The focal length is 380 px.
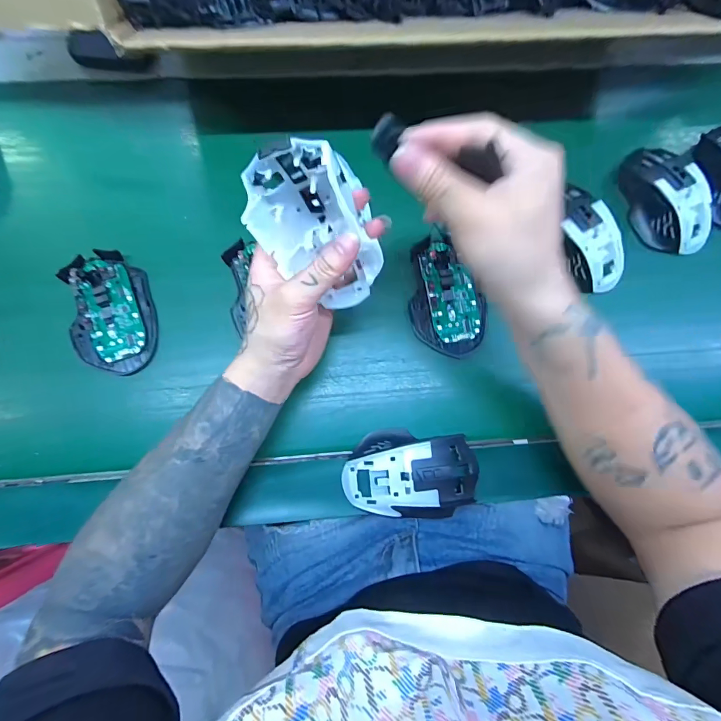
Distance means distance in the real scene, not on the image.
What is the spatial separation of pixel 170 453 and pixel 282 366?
10.3cm

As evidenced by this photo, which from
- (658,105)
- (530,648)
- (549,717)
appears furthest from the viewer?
(658,105)

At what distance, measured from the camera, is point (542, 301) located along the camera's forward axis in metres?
0.23

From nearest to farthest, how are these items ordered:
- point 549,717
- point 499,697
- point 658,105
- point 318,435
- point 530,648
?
point 549,717, point 499,697, point 530,648, point 318,435, point 658,105

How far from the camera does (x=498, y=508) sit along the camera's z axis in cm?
46.7

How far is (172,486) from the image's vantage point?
272 millimetres

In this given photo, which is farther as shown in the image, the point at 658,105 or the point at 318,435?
the point at 658,105

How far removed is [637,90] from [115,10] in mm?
592

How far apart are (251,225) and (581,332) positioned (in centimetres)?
21.6

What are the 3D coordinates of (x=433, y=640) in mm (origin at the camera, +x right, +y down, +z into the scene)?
(55, 211, 291)

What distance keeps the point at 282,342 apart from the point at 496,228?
0.495 feet

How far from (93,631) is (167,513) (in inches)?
3.20

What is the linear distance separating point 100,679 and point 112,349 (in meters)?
0.24

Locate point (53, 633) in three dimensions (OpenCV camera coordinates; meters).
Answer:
(-0.194, 0.172, 0.243)

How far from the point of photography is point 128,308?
1.166ft

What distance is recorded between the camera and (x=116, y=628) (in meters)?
0.26

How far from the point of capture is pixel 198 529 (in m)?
0.29

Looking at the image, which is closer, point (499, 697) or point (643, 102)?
point (499, 697)

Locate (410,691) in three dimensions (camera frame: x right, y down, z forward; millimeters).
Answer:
(29, 195, 228)

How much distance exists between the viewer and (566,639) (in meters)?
0.26

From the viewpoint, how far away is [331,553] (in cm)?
46.6

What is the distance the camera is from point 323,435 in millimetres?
380
